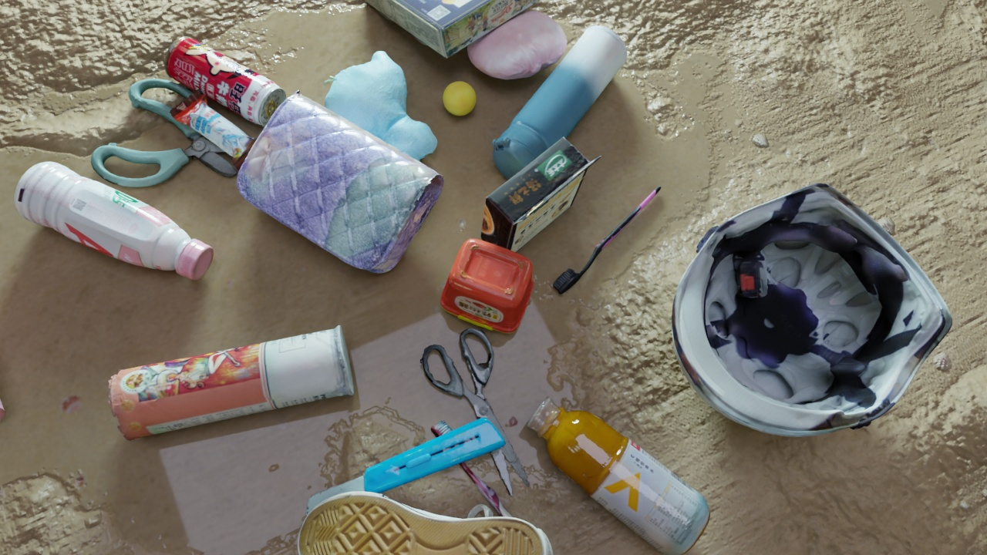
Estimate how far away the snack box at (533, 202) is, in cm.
75.9
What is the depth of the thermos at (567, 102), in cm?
84.4
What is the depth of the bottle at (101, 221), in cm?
74.4
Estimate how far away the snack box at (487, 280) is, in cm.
74.4
